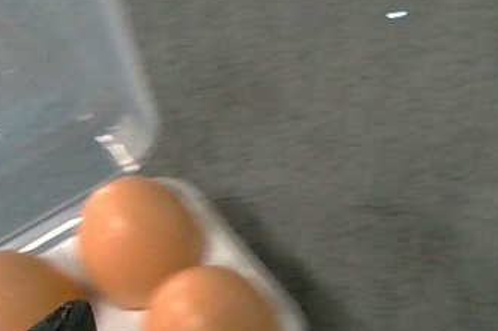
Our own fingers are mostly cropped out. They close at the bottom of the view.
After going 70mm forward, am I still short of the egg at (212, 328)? no
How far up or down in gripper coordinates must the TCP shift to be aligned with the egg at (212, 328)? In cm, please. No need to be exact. Go 5cm down.
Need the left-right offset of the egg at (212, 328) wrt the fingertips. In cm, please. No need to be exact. Maybe 3cm to the left.
